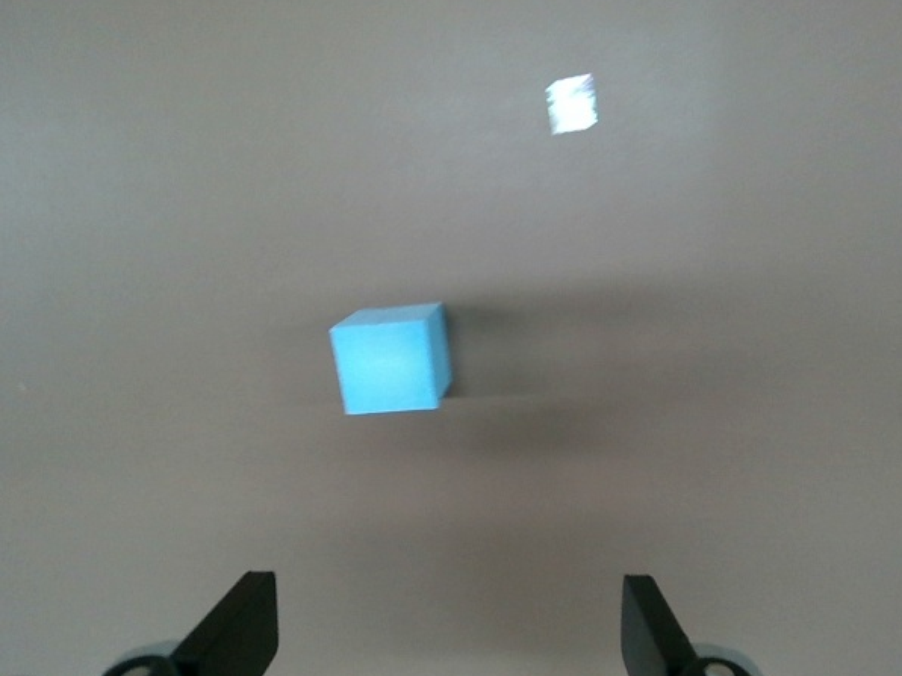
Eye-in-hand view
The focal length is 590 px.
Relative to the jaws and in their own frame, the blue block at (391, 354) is 5.3 centimeters left, 5.0 centimeters up and 21.6 centimeters forward.
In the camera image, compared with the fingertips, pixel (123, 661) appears lower.
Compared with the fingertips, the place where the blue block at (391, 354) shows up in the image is higher.
